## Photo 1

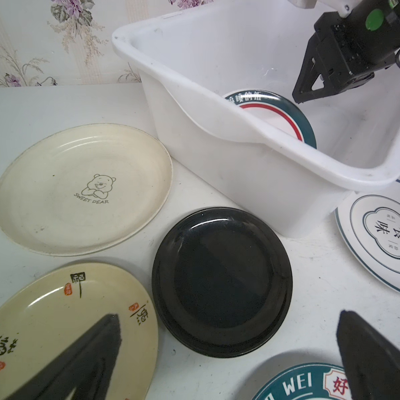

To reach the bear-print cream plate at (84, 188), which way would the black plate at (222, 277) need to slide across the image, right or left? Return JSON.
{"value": "left"}
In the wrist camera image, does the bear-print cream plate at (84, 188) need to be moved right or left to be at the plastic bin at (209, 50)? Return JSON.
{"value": "right"}
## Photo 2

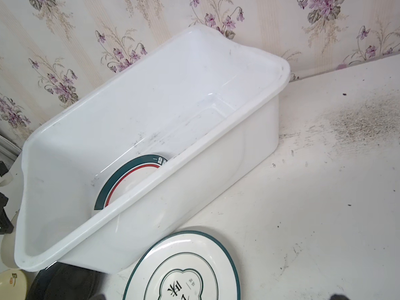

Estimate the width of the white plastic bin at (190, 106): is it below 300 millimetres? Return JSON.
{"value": false}
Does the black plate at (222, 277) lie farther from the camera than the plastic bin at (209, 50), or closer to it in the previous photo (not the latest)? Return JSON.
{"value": "closer"}
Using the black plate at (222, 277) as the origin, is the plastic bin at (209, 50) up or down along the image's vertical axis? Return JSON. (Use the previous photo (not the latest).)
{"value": "up"}
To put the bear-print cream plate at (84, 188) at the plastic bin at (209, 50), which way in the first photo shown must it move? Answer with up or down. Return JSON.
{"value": "up"}
